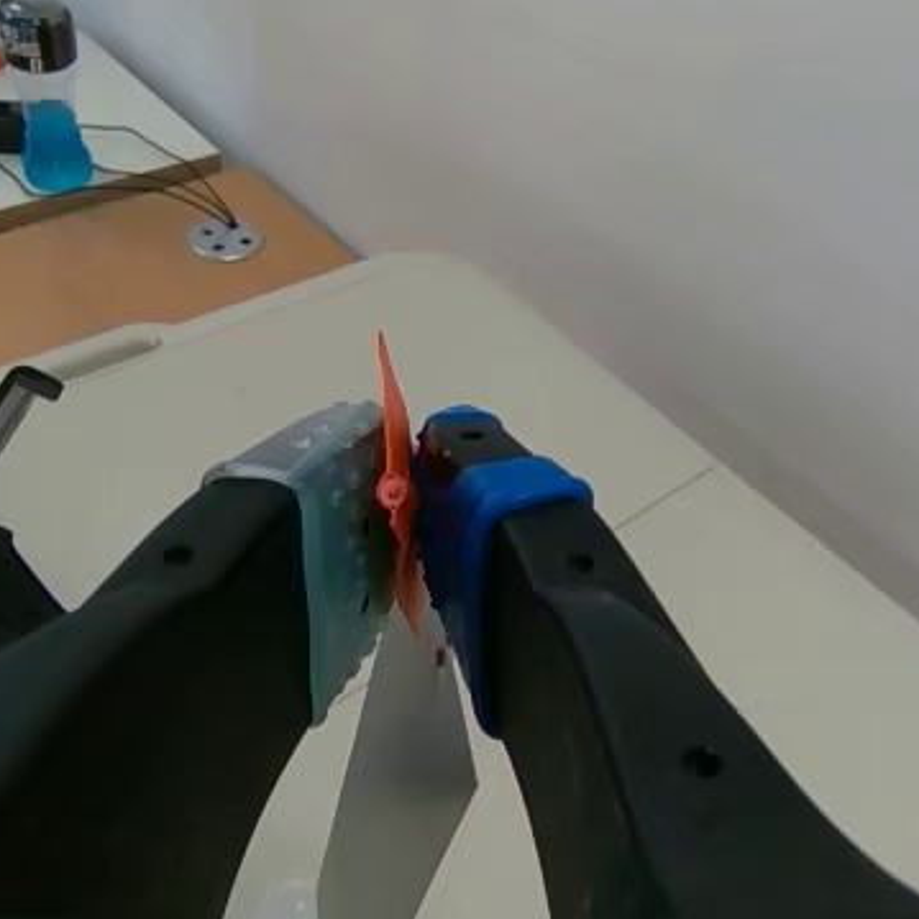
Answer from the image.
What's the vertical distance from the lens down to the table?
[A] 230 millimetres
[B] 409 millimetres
B
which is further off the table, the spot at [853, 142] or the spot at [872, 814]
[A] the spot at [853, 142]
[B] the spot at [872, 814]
A
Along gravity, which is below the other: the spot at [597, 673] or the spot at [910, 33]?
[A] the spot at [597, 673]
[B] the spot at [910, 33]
B
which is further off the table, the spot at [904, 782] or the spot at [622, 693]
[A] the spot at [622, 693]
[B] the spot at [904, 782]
A
